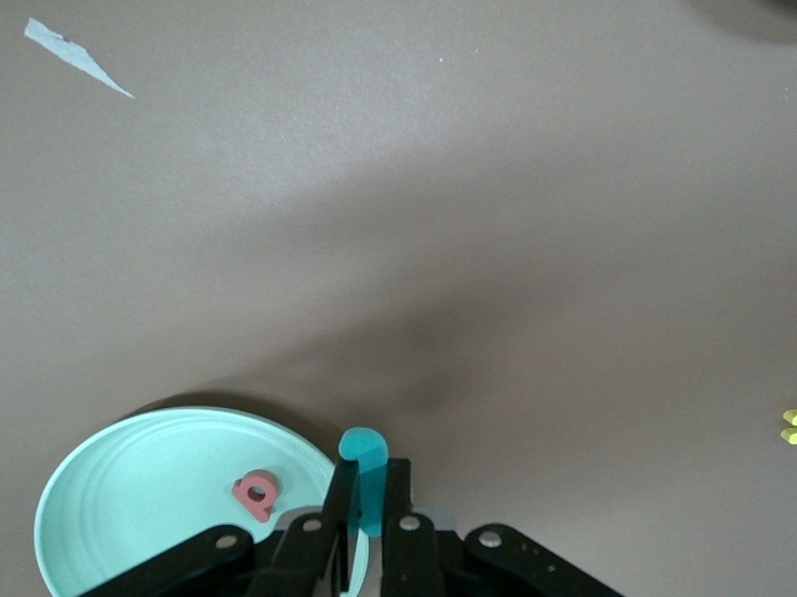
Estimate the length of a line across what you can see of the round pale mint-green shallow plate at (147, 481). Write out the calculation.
Physical span ≈ 16.8 cm
Edge pixels: (35, 526), (311, 444)
Span in pixels = √((311 − 35)² + (526 − 444)²) = 288 px
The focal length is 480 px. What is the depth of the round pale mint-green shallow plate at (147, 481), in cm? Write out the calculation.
Depth = focal length × physical span / span in pixels = 480 × 16.8 / 288 = 28.0 cm
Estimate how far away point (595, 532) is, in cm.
34.4
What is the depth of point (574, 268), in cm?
28.8
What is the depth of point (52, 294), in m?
0.270
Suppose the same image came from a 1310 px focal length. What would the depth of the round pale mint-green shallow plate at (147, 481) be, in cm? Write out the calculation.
Depth = focal length × physical span / span in pixels = 1310 × 16.8 / 288 = 76.4 cm
